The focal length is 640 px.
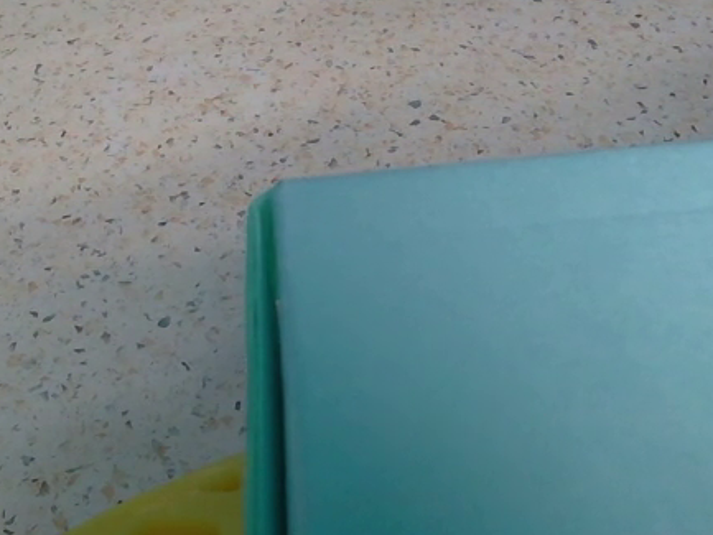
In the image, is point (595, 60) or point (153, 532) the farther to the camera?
point (595, 60)

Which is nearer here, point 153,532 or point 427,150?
point 153,532

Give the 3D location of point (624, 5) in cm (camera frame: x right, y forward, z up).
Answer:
(10.0, 24.8, 9.9)

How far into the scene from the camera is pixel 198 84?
221 mm

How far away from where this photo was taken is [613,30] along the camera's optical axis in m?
0.239

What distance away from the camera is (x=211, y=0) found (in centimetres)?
25.0

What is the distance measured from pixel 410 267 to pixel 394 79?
0.554ft

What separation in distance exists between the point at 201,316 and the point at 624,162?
11.8 cm

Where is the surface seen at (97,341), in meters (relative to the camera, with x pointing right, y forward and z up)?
(-0.067, 0.161, -0.019)

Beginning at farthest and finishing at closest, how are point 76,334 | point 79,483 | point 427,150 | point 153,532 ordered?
point 427,150, point 76,334, point 79,483, point 153,532

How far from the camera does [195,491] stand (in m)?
0.076

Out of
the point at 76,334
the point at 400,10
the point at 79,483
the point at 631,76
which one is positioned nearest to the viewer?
the point at 79,483

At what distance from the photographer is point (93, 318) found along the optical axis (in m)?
0.165

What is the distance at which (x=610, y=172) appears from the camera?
75 millimetres

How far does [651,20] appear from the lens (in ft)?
0.798

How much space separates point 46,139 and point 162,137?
0.129 feet

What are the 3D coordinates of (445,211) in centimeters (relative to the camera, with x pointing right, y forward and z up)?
(0.9, 7.0, 0.6)

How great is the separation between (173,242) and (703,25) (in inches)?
8.05

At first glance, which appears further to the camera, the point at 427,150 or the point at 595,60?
the point at 595,60

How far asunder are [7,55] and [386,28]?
0.474 feet

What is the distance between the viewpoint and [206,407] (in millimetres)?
152

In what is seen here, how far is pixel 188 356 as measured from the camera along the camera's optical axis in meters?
0.160
